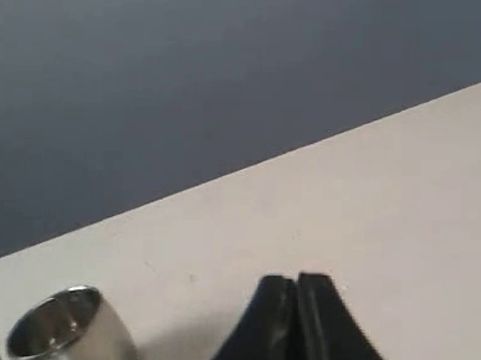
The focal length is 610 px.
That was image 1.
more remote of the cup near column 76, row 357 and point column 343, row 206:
point column 343, row 206
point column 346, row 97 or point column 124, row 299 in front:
point column 124, row 299
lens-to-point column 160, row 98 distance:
87.9 centimeters
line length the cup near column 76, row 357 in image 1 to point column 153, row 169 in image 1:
52.0 centimeters
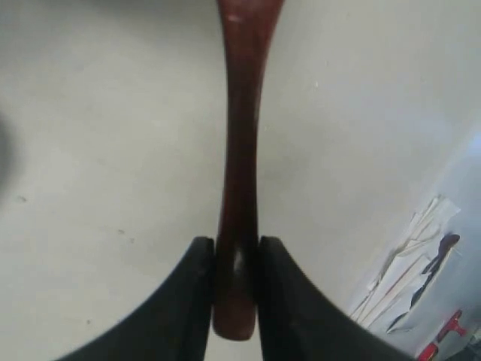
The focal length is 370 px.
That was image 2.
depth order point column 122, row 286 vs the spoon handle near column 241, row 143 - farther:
point column 122, row 286
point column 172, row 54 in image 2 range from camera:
17.7 centimeters
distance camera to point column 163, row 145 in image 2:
19.7 centimeters
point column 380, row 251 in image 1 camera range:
47.8 centimeters
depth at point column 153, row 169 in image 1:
92.0 centimeters
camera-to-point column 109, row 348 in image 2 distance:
6.2 centimeters
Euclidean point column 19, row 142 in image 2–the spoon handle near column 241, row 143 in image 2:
10.1 centimeters
